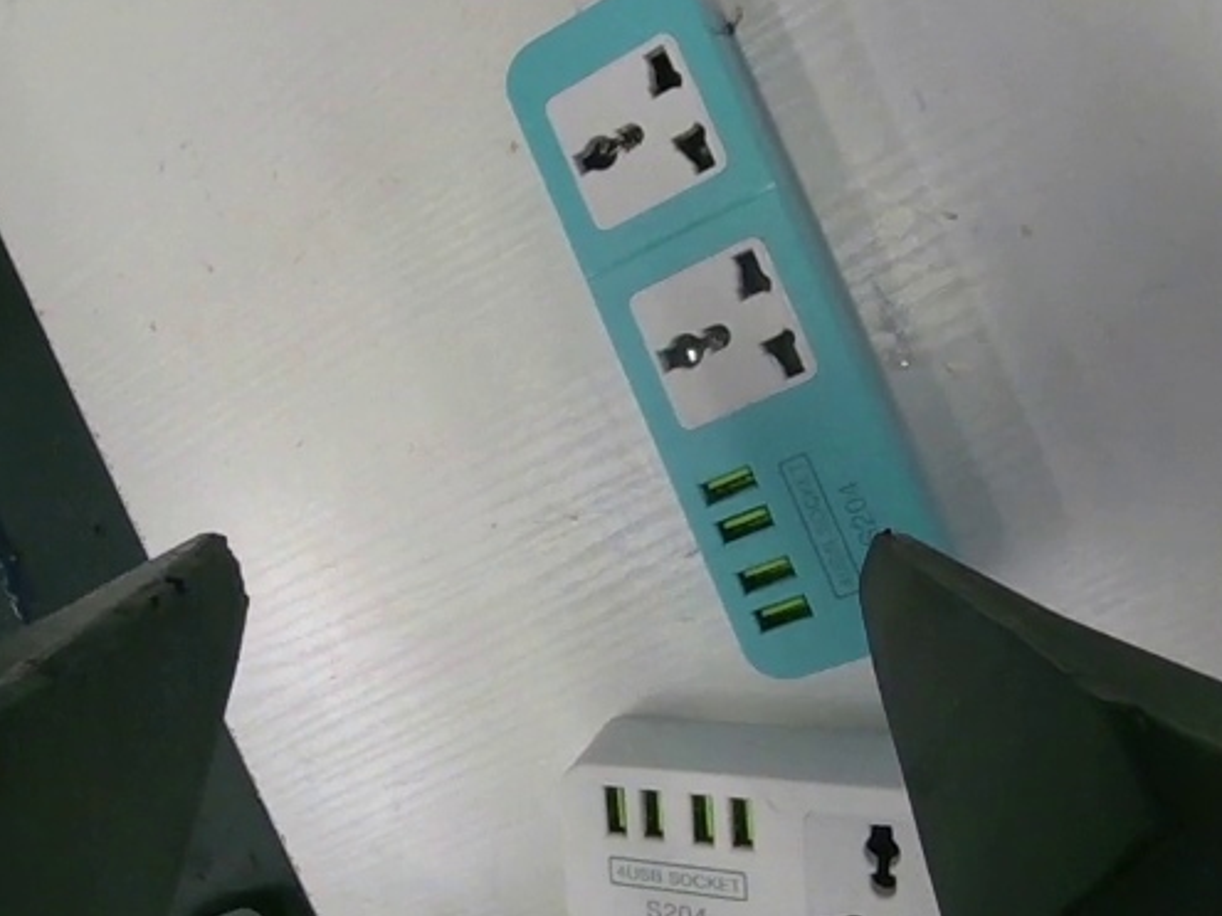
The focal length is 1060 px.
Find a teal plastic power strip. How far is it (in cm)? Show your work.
Pixel: (689, 223)
Opposite edges: (625, 370), (839, 279)
Apparent size = √((839 − 625)² + (370 − 279)²) = 233 px
Physical size ≈ 5.2 cm
Distance from the camera = focal length × physical size / apparent size = 1060 × 5.2 / 233 = 23.7 cm
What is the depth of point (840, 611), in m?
0.23
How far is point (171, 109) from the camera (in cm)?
32.2
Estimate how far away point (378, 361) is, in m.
0.30
